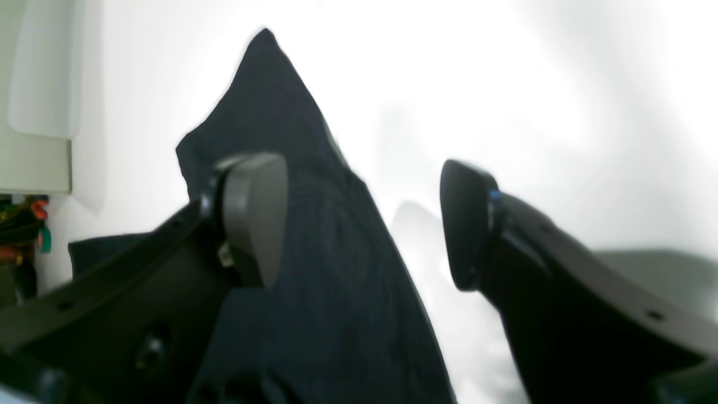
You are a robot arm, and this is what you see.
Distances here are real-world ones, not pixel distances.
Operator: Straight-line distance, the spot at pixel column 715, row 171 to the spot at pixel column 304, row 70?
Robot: 246mm
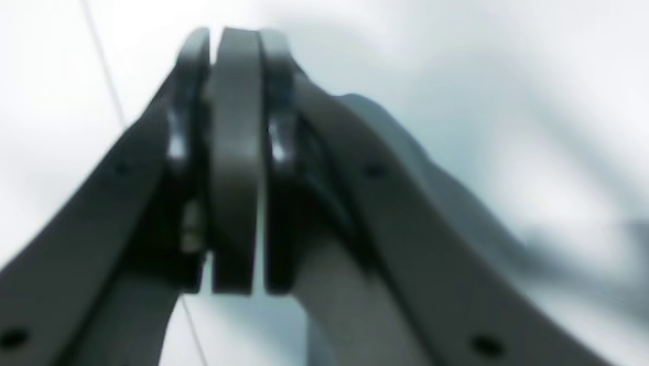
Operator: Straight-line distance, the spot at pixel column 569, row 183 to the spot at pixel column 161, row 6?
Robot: 114mm
